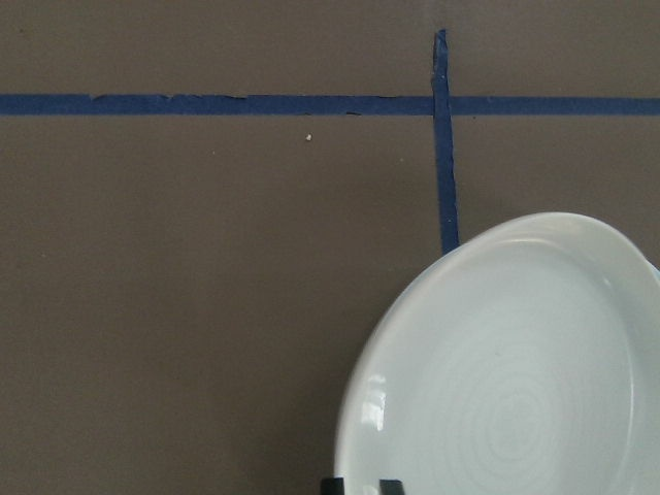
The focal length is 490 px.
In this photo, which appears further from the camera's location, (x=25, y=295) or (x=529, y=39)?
(x=529, y=39)

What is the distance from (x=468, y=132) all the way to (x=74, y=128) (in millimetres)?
189

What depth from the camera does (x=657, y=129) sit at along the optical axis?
0.27 metres

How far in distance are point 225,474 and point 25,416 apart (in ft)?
0.30

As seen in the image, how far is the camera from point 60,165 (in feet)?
0.71

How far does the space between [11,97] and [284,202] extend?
0.423ft

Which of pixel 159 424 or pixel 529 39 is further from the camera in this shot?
pixel 529 39

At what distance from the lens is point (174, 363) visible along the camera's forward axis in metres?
0.22

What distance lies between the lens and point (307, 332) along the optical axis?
231 mm

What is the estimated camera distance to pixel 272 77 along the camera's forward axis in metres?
0.23

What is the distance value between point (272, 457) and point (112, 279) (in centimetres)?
11.0

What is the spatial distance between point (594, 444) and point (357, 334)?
0.14m

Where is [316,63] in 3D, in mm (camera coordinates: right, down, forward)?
(-7, -95, 238)

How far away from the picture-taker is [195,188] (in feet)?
0.74

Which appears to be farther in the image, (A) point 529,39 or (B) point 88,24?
(A) point 529,39

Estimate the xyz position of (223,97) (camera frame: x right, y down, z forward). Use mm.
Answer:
(-50, -75, 230)

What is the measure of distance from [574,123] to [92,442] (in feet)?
0.94

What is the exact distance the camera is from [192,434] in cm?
22.1

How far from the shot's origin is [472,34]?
0.25m

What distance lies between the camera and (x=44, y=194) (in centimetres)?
21.6

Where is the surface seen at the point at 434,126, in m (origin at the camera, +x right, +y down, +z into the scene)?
(0.053, -0.066, 0.247)
